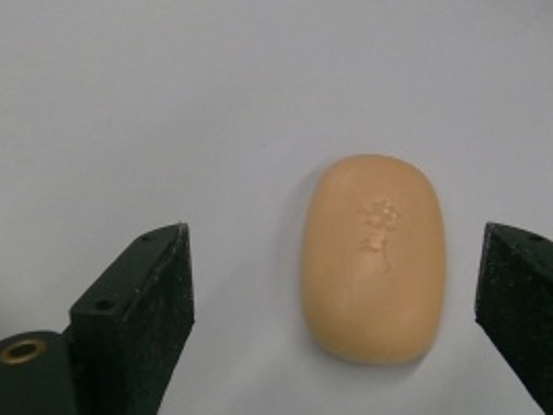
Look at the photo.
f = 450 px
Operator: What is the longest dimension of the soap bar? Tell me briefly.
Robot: About 87 mm, I think.
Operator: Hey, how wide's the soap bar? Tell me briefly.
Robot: Around 55 mm across.
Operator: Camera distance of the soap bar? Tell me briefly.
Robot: Around 170 mm.
